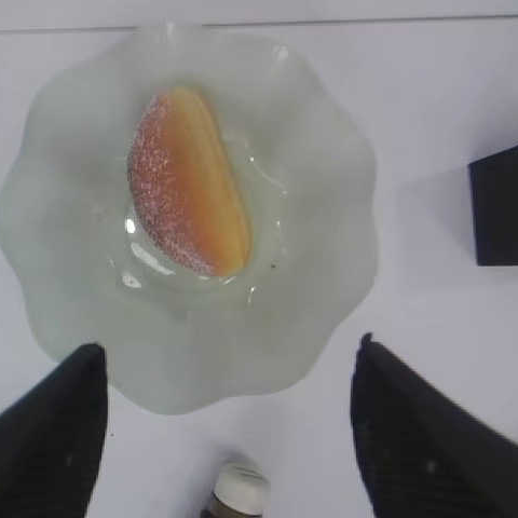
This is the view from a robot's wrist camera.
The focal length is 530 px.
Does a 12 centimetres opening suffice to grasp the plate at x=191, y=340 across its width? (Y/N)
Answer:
N
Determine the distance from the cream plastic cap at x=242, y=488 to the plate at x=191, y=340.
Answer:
I get 9.1 centimetres.
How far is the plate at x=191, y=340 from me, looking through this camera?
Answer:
33.9 centimetres from the camera.
